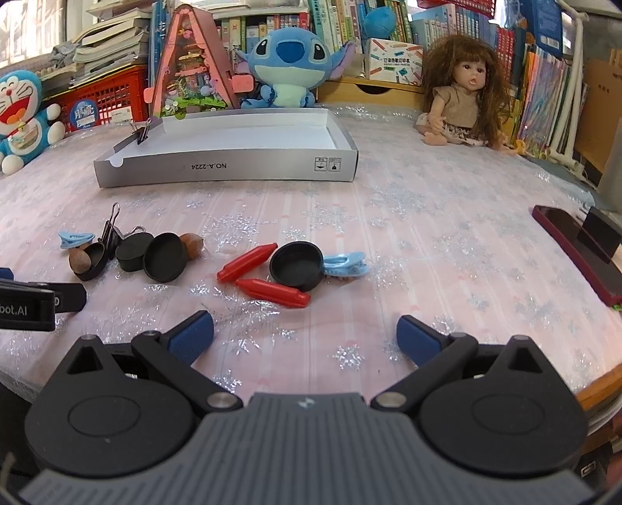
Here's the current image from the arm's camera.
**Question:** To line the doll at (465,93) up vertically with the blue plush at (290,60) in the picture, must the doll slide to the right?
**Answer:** no

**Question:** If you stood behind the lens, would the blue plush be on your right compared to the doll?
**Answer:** no

